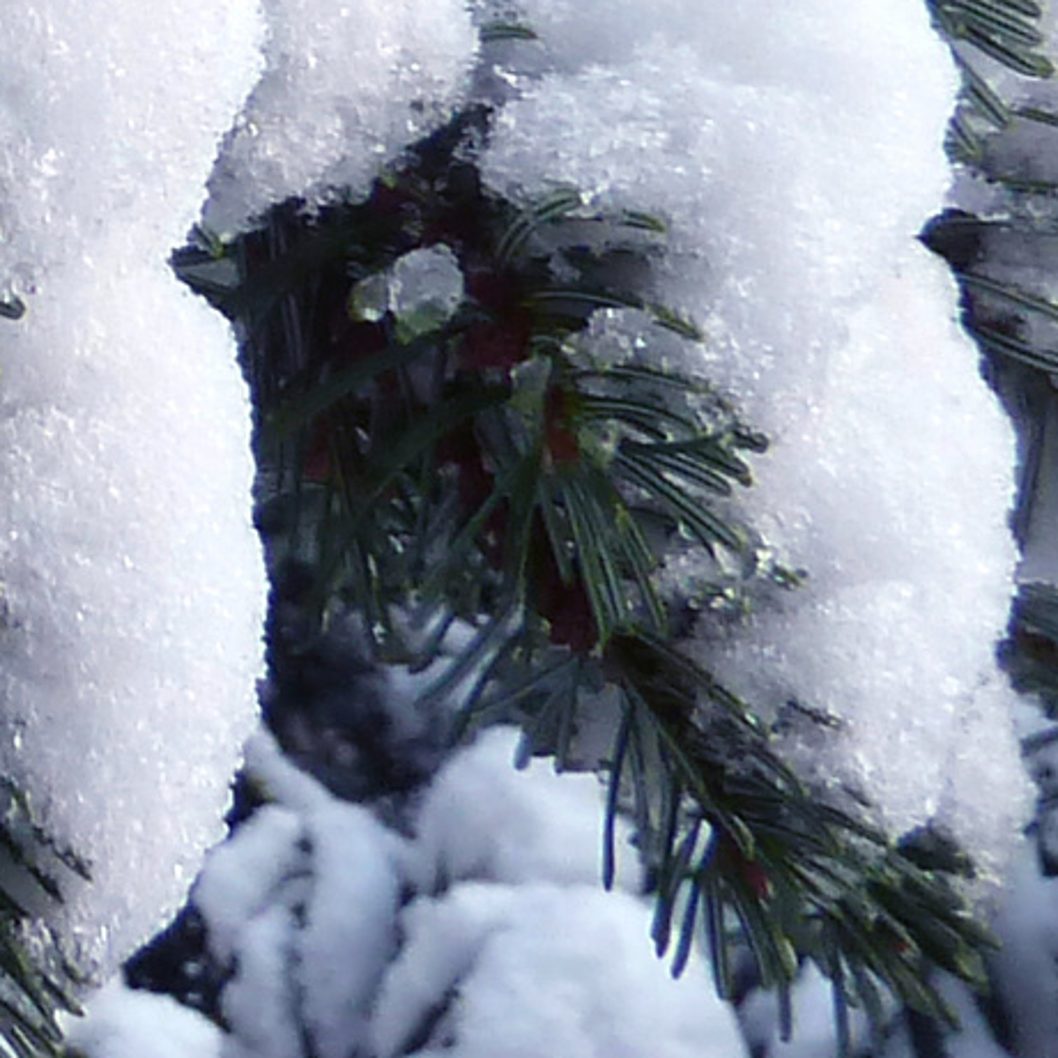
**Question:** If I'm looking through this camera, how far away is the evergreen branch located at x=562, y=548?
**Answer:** approximately 428 mm

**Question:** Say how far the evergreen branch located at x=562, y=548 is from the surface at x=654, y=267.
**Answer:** approximately 43 mm

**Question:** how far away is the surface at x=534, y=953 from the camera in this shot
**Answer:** approximately 1045 mm

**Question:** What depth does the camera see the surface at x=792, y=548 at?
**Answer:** approximately 444 mm

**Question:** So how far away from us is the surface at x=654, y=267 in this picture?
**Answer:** approximately 435 mm

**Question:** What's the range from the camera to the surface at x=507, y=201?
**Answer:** approximately 441 mm

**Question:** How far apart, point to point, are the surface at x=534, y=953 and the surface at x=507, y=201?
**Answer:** approximately 627 mm

